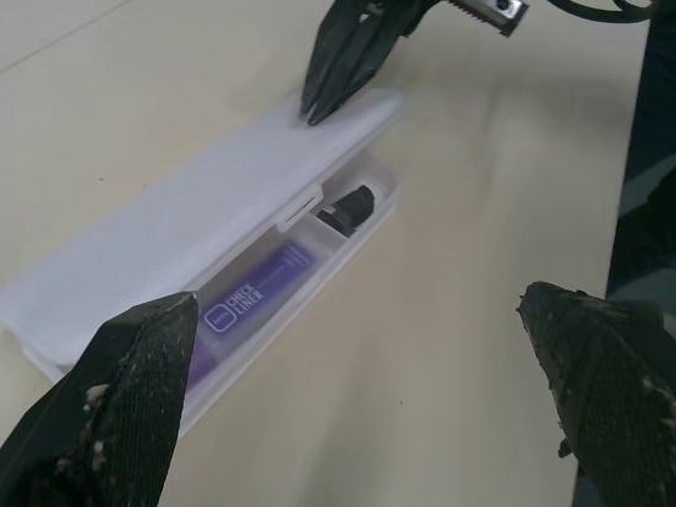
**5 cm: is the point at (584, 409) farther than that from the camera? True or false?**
true

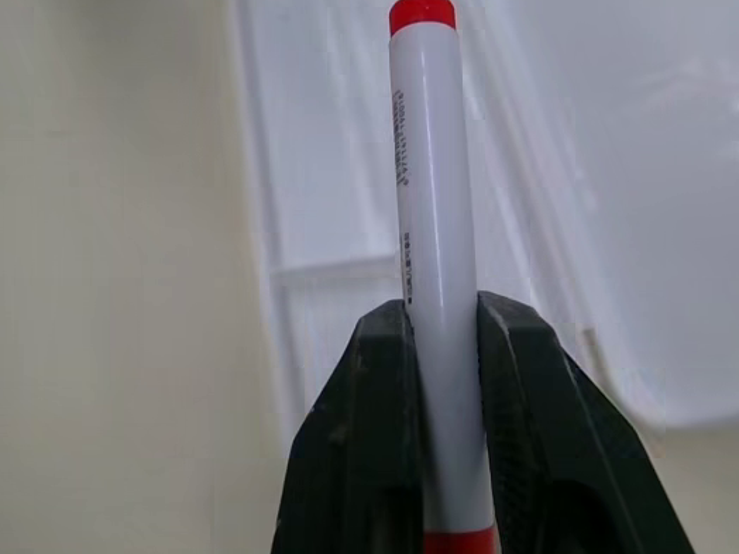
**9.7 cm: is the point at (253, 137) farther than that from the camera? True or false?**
true

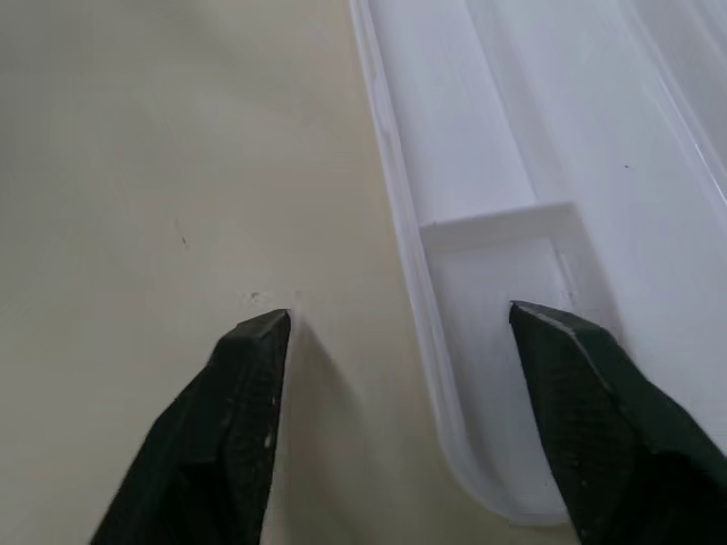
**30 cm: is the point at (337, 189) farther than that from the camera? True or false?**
false

